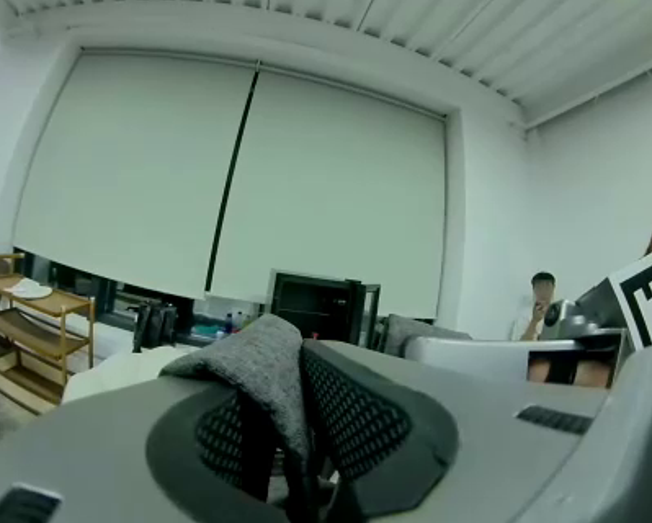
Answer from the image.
As for the spot at pixel (x=206, y=20) and the spot at pixel (x=455, y=126), the farther away is the spot at pixel (x=455, y=126).
The distance between the lens and the spot at pixel (x=448, y=223) is 6.2 feet.
A straight line from the spot at pixel (x=157, y=210) to the spot at pixel (x=455, y=126) would be 8.0 feet long.
The spot at pixel (x=420, y=0) lies at roughly 3.5 feet from the camera.
The distance between the lens and the spot at pixel (x=157, y=210) is 4.5 feet.
The spot at pixel (x=147, y=237) sits 4.5 feet from the camera.
The straight-line distance between the spot at pixel (x=448, y=223) and the spot at pixel (x=147, y=237) is 7.3 feet.
Relative to the camera, the spot at pixel (x=95, y=257) sits at a depth of 4.1 feet.
